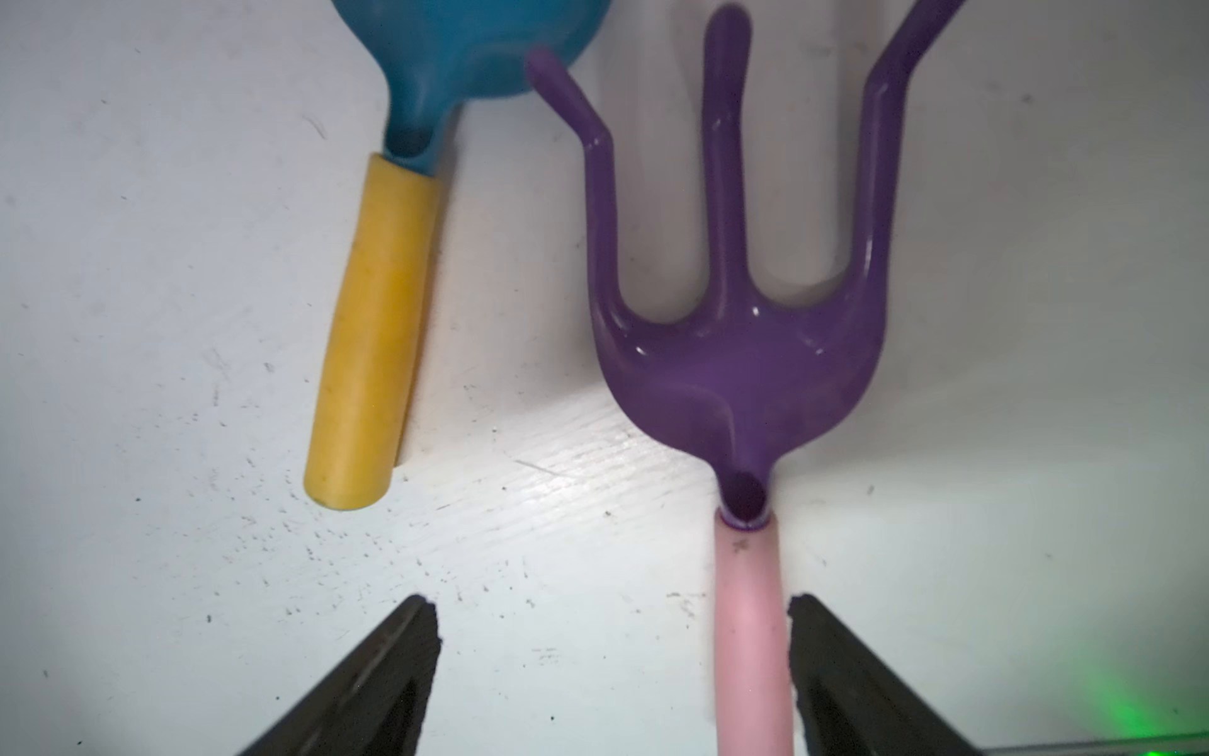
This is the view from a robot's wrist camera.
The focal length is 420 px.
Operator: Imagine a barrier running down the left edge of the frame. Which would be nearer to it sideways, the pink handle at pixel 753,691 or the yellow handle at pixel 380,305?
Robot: The yellow handle
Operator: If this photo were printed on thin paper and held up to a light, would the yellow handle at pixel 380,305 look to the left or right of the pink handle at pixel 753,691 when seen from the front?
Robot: Left
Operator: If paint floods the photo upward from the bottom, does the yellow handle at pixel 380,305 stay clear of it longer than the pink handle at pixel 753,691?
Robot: Yes
